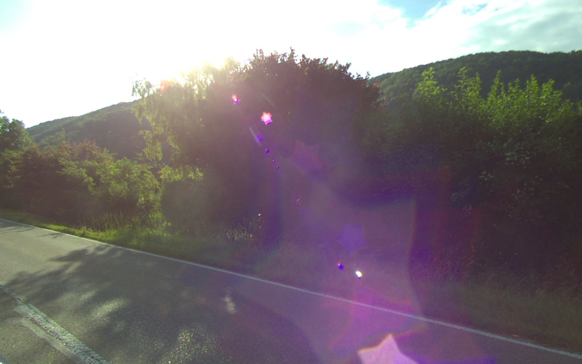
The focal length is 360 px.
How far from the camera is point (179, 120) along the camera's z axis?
1668cm

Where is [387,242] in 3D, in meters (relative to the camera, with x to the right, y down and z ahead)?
(2.60, 1.60, 9.90)

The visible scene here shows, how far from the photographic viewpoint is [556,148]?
6.67 m

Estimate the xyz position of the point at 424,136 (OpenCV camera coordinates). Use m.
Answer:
(3.20, -1.06, 8.76)

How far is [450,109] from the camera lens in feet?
27.7

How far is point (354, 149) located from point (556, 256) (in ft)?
16.8

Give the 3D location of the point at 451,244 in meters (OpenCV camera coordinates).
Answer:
(3.85, 1.45, 8.83)

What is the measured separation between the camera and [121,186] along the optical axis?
21187 millimetres

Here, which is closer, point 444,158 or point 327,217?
point 444,158

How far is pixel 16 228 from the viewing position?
45.3 ft

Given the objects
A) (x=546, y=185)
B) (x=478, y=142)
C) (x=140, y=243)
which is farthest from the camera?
(x=140, y=243)

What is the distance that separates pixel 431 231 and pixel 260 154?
5.02 meters

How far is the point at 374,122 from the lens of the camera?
10615 mm

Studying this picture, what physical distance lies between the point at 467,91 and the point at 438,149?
77.3 inches

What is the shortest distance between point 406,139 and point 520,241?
3.29m

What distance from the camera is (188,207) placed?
1474 cm

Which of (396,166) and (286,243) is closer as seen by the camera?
(396,166)

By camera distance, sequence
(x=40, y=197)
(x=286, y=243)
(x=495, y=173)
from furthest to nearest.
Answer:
1. (x=40, y=197)
2. (x=286, y=243)
3. (x=495, y=173)

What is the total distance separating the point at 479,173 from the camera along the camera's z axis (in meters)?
8.20

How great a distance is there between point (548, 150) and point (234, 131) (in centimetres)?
788

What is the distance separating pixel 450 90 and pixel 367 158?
105 inches

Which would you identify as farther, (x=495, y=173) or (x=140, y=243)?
(x=140, y=243)

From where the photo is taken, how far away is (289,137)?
11.7 metres
